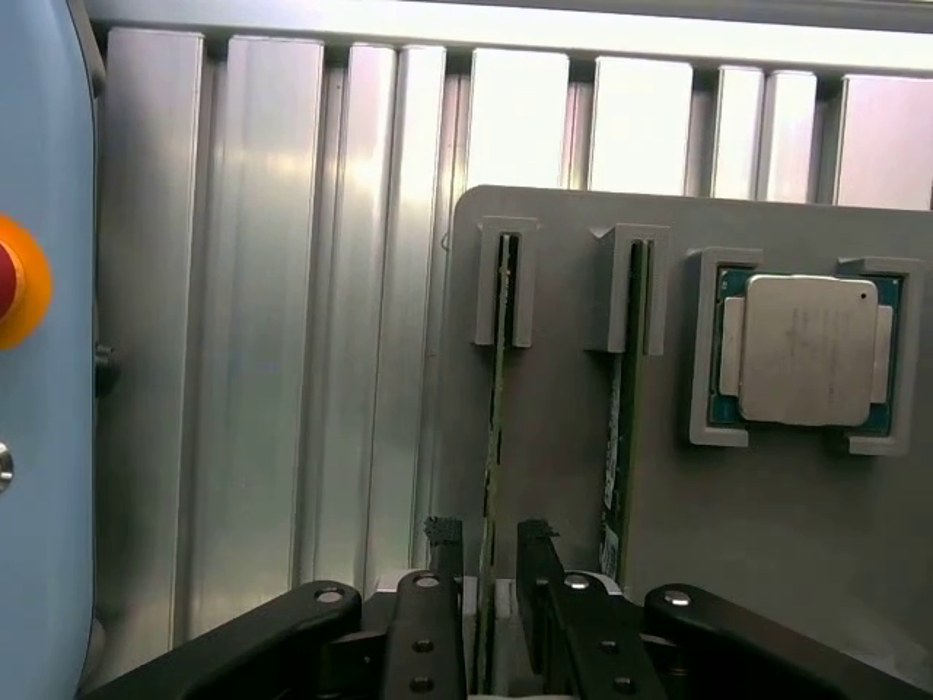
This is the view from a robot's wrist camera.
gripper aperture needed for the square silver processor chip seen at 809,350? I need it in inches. 1.5 in
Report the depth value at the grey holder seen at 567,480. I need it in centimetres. About 18.0 cm.
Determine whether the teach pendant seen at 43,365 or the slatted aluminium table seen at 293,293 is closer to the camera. The teach pendant sits closer.
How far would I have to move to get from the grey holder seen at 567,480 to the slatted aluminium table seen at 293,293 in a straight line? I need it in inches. Roughly 4.2 in.
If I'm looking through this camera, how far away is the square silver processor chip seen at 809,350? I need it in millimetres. Roughly 164 mm.
